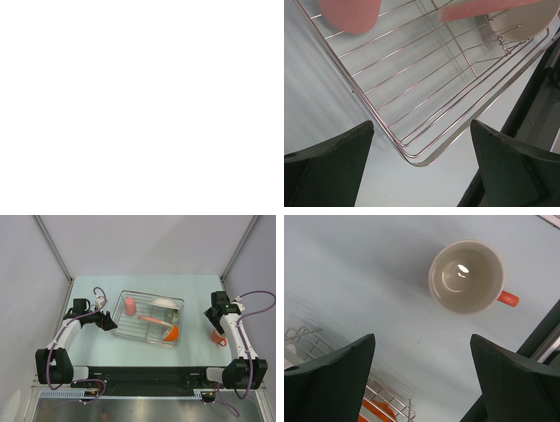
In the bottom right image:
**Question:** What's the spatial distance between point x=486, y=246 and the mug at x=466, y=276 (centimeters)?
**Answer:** My estimate is 10.0 cm.

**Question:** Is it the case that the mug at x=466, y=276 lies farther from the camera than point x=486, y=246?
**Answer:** yes

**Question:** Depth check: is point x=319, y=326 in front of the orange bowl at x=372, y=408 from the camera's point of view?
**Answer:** no

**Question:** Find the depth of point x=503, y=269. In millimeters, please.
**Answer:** It's about 182 mm away.

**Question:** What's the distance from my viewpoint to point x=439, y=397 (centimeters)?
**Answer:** Looks like 35.0 cm.

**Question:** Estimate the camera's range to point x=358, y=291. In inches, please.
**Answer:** Point x=358, y=291 sits about 11.9 in away.

